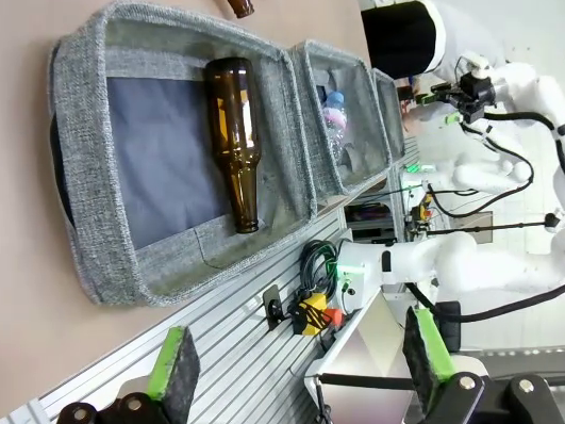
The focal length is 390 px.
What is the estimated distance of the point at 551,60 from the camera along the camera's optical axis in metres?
2.69

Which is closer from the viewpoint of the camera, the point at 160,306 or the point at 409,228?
the point at 160,306

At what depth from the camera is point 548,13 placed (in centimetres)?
256.8

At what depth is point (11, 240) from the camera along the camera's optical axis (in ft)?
0.73

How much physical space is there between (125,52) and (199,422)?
21.53 inches

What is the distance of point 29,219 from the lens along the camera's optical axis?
9.30 inches

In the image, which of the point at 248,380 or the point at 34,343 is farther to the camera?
the point at 248,380

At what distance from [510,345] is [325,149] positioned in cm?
423.4

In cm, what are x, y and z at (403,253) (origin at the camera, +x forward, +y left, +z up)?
(99.8, -32.6, -10.9)

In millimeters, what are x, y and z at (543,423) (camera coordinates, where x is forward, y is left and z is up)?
(67, -62, -50)

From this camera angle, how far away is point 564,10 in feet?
8.10

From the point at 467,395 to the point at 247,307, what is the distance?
654 millimetres

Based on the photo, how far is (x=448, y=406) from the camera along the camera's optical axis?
0.08 m

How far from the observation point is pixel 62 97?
0.23 meters

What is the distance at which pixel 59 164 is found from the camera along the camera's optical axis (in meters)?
0.24

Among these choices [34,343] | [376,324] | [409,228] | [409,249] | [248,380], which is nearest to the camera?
[34,343]

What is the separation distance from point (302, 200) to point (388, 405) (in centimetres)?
87.4

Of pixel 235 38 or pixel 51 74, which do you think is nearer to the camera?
pixel 51 74

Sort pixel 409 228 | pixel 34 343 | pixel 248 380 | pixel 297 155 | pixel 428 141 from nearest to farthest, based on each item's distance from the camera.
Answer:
1. pixel 34 343
2. pixel 297 155
3. pixel 248 380
4. pixel 409 228
5. pixel 428 141

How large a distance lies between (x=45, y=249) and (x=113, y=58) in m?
0.17

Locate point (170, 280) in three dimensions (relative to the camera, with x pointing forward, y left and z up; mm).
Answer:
(334, 101, -61)

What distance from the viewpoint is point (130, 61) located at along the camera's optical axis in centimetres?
31.8

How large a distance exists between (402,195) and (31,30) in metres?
2.07
